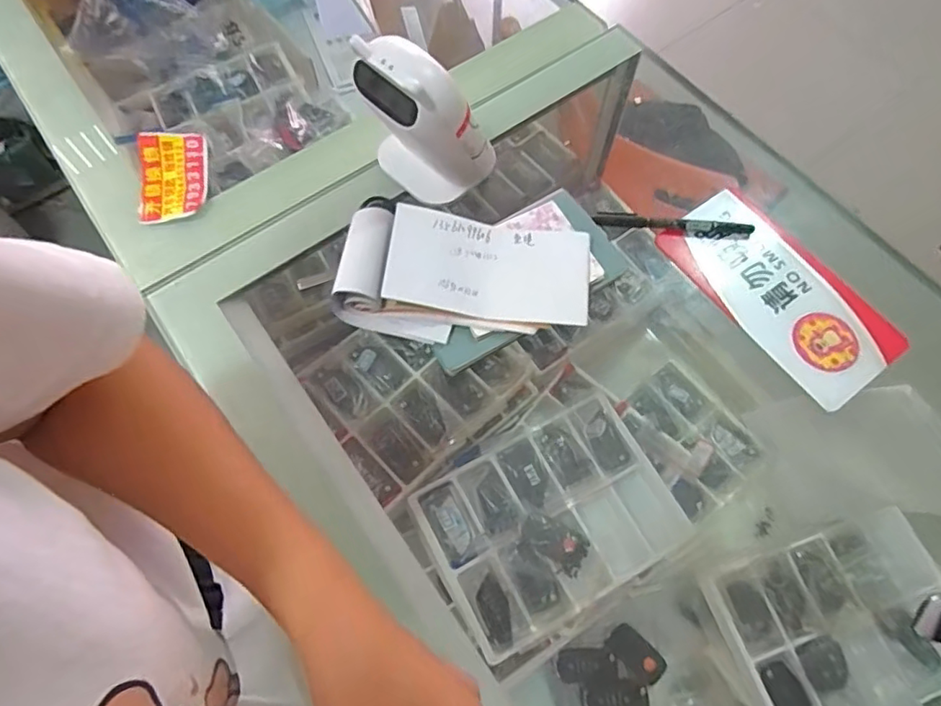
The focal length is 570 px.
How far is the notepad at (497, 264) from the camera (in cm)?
45.9
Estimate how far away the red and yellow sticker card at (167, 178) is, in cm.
53.4
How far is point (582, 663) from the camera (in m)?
0.630
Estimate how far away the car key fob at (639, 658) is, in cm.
63.9
